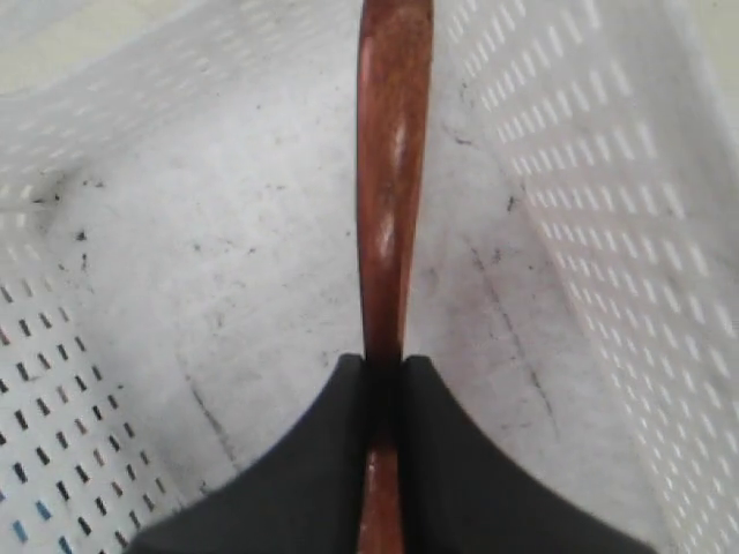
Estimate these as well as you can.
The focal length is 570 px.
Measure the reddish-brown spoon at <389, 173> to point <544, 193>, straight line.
About 2.9 inches.
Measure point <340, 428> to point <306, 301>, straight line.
About 3.3 inches.
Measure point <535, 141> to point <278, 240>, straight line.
About 3.0 inches.
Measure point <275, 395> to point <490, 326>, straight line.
About 2.6 inches.
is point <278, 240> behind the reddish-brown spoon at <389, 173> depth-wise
yes
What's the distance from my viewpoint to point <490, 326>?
Looks like 6.5 inches.
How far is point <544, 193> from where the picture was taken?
Roughly 6.3 inches from the viewpoint.
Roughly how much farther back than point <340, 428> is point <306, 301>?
Depth difference is 3.2 inches.
